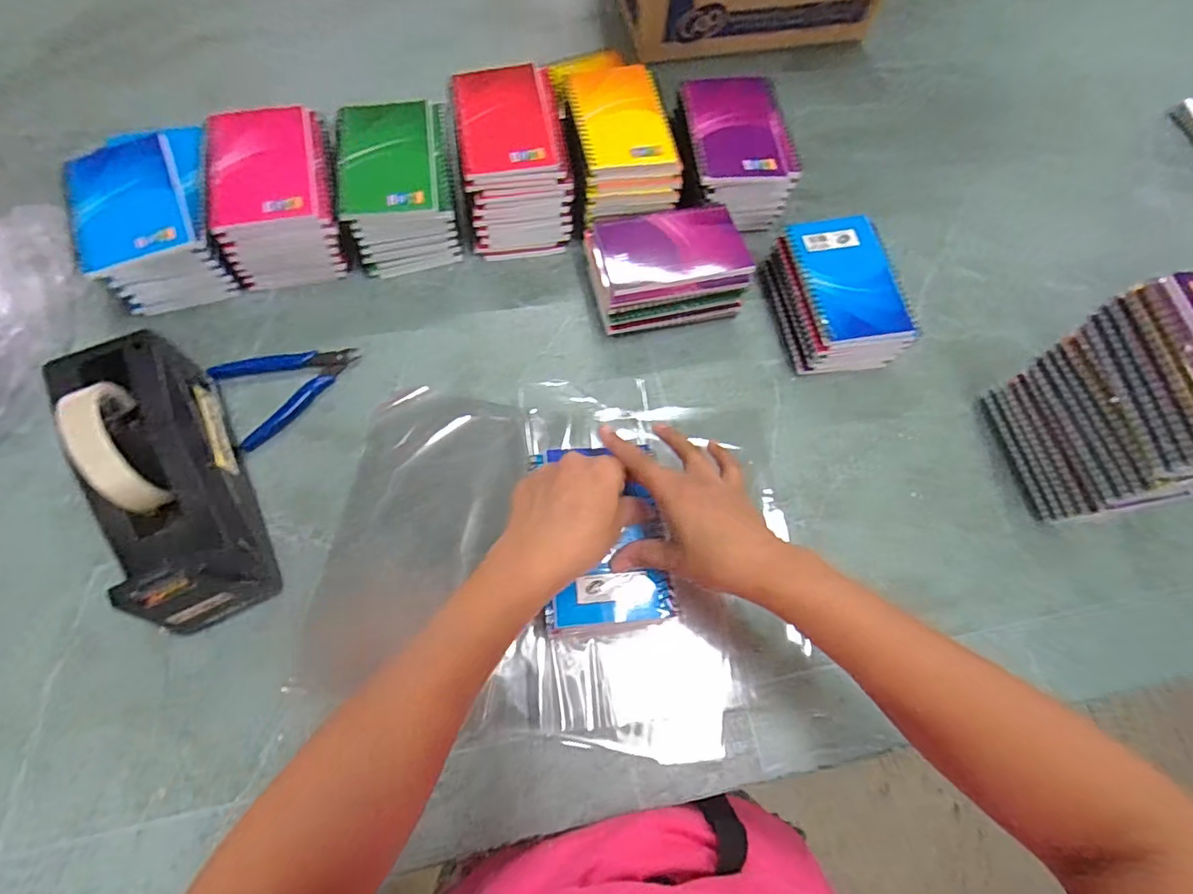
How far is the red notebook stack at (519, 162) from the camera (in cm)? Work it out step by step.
Opposite edges: (500, 67), (528, 256)
Real size: about 19.0 cm
Size in pixels = sqrt((528 - 500)^2 + (256 - 67)^2) = 191 px
Focal length: about 560 px
Depth = focal length * real size / size in pixels = 560 * 19.0 / 191 = 55.7 cm
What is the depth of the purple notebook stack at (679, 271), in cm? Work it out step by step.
Opposite edges: (589, 281), (751, 254)
Real size: about 15.5 cm
Size in pixels = sqrt((751 - 589)^2 + (281 - 254)^2) = 164 px
Depth = focal length * real size / size in pixels = 560 * 15.5 / 164 = 52.9 cm
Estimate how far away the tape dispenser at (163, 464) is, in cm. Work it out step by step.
Opposite edges: (118, 336), (210, 627)
Real size: about 21.8 cm
Size in pixels = sqrt((210 - 118)^2 + (627 - 336)^2) = 305 px
Depth = focal length * real size / size in pixels = 560 * 21.8 / 305 = 40.0 cm
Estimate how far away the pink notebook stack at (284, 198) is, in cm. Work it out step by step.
Opposite edges: (276, 106), (276, 288)
Real size: about 17.2 cm
Size in pixels = 288 - 106 = 182 px
Depth = focal length * real size / size in pixels = 560 * 17.2 / 182 = 52.9 cm
